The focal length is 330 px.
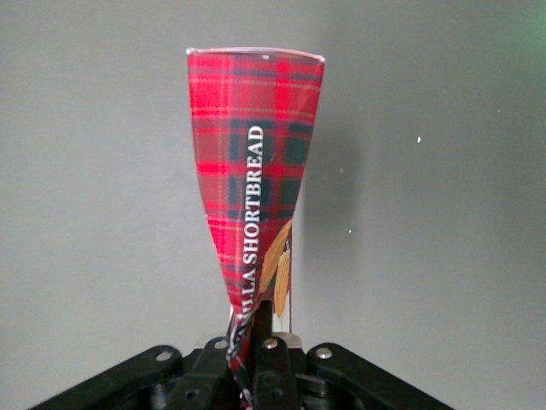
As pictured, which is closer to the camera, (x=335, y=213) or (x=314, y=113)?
(x=314, y=113)

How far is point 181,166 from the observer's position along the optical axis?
1.387ft

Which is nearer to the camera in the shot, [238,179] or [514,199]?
[238,179]

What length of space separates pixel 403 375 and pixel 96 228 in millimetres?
488

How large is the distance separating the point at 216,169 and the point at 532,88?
1.660 feet

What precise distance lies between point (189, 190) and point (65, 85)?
0.634ft

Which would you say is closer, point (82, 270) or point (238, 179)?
point (238, 179)

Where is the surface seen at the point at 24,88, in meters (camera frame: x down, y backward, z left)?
(-0.145, -0.396, 0.302)

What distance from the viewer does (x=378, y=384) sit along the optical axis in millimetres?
93

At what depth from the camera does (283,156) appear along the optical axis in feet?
0.323

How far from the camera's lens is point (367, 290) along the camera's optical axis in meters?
0.468

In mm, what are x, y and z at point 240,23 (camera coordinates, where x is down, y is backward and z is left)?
(-224, -396, 42)

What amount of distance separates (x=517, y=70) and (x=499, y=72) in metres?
0.023

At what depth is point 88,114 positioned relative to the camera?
40.5 cm

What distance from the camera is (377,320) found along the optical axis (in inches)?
18.78

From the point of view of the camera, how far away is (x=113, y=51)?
0.394 meters

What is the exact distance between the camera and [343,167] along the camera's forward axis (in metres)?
0.435

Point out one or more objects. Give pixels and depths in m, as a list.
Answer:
- red cookie box (255, 187): 0.098 m
